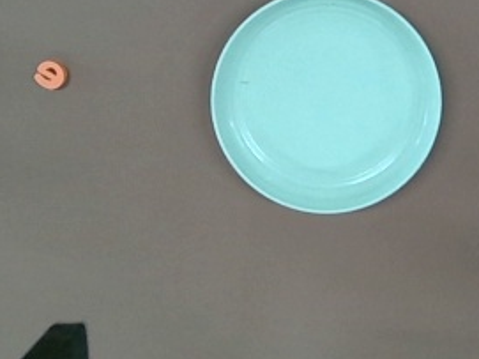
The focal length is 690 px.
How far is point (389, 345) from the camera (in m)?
0.669
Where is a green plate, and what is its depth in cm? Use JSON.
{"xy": [326, 92], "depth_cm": 60.9}
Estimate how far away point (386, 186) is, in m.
0.613
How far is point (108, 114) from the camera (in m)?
0.626
